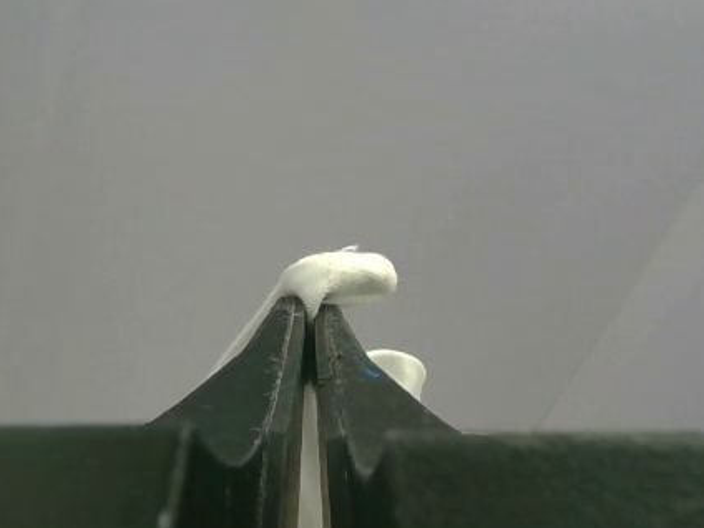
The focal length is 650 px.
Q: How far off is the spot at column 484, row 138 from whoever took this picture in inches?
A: 29.2 inches
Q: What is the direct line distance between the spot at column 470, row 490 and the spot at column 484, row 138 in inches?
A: 29.1 inches
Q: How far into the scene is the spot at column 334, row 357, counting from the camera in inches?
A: 4.2 inches
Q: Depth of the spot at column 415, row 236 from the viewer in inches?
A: 30.8 inches
